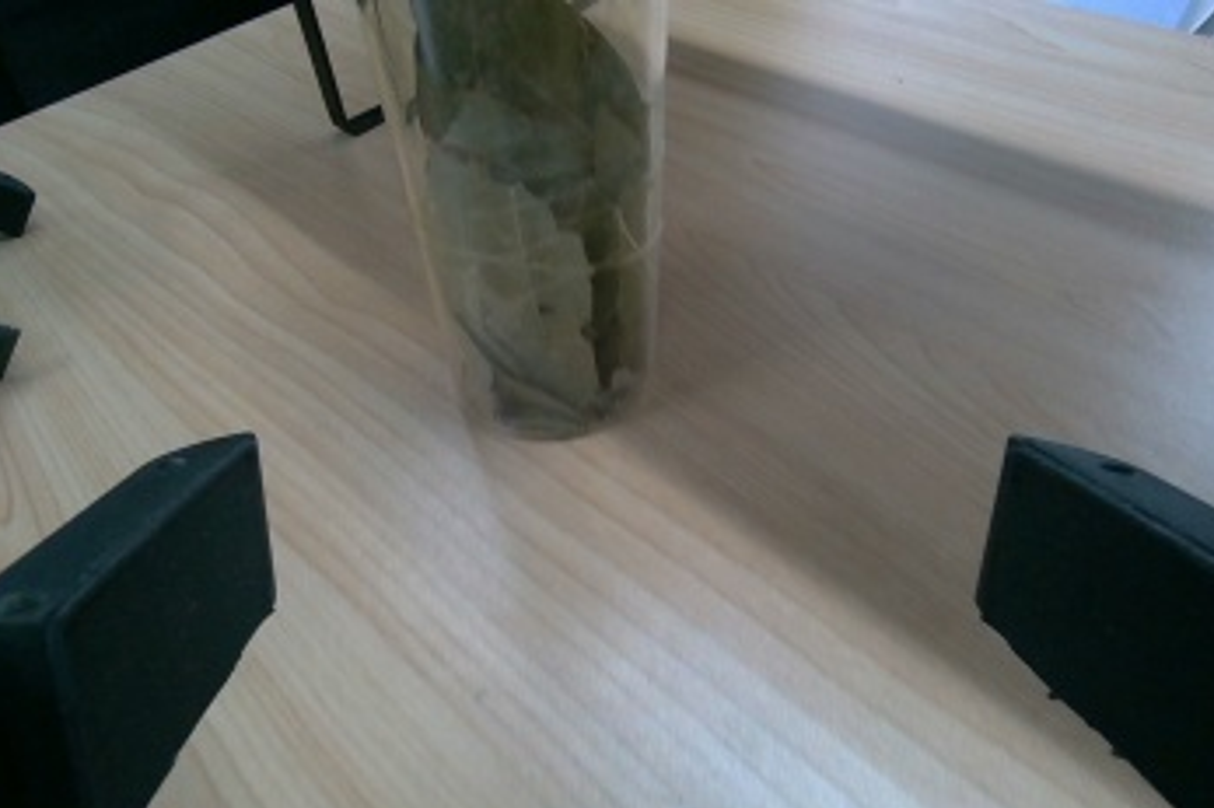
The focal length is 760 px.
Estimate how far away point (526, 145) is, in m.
0.164
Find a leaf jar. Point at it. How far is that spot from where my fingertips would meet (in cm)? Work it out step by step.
Where the fingertips would meet: pixel (614, 463), depth ≈ 11.2 cm
Leaf jar: pixel (523, 78), depth ≈ 15.5 cm
Forward = object depth - fingertip depth = 15.5 - 11.2 = 4.3 cm
Right of the fingertips ≈ -1.5 cm
Down from the fingertips ≈ -7.6 cm
Straight-line distance = sqrt(forward^2 + right^2 + down^2) = sqrt(4.3^2 + (-1.5)^2 + (-7.6)^2) = 8.9 cm
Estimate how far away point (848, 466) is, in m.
0.212
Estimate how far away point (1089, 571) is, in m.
0.073
